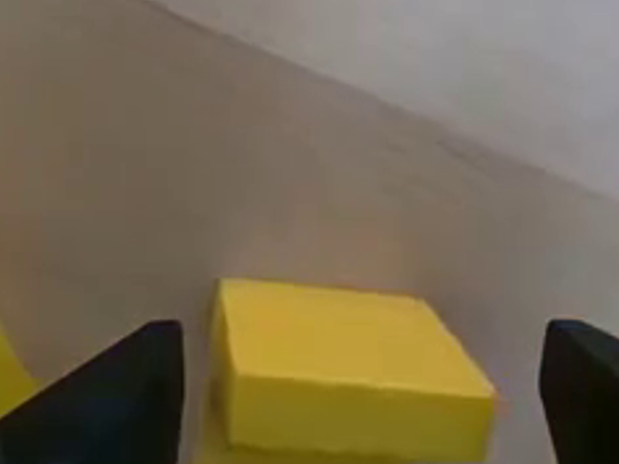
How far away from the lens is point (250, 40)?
107 millimetres

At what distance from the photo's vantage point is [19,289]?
112 mm

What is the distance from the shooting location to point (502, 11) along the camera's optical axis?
110 mm

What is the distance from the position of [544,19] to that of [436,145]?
0.02 m

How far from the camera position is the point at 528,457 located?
129 mm

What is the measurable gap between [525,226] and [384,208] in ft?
0.07

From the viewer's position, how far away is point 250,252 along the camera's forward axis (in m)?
0.12

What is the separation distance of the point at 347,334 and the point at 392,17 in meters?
0.04

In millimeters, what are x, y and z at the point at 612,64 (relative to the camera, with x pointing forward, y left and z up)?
(114, -40, 22)

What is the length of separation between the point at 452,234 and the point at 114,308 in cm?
4.7

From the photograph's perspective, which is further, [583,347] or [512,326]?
[512,326]

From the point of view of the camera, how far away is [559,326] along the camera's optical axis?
0.11m

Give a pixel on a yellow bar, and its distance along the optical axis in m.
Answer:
(344, 378), 0.093 m

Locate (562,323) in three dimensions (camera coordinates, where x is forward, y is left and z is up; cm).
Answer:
(11.3, -3.3, -1.2)

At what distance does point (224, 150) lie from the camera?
0.11 m

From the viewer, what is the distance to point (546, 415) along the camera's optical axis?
4.55 inches
